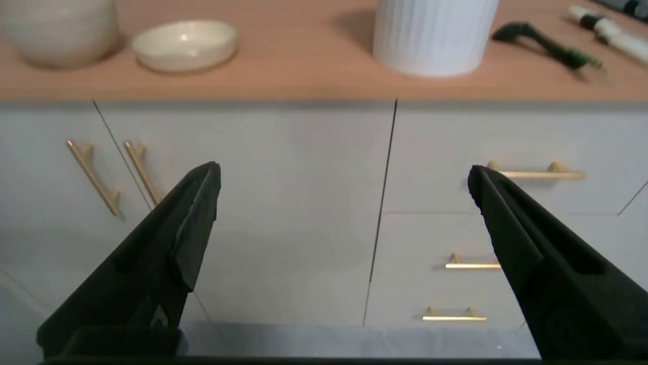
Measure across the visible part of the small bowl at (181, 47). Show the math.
Real span ≈ 11.6 cm
Edges: (133, 47), (236, 47)
Apparent span = 236 − 133 = 103 px
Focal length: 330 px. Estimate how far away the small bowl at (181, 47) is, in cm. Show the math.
Depth = focal length × real span / apparent span = 330 × 11.6 / 103 = 37.2 cm
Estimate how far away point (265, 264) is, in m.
0.595
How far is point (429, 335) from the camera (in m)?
0.834
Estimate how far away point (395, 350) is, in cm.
83.6
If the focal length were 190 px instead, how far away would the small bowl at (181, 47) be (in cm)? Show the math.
Depth = focal length × real span / apparent span = 190 × 11.6 / 103 = 21.4 cm
